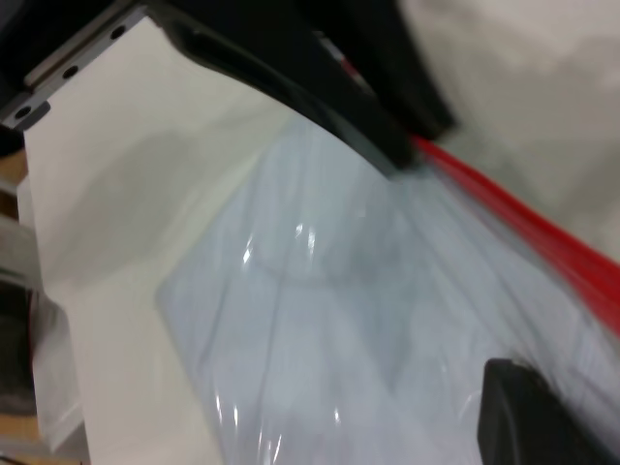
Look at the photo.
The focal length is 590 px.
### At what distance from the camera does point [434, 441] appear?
8.4 in

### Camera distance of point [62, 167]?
21.0 in

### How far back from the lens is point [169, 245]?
15.6 in

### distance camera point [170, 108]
17.8 in

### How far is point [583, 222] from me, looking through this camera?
9.0 in

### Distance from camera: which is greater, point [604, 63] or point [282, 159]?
point [282, 159]

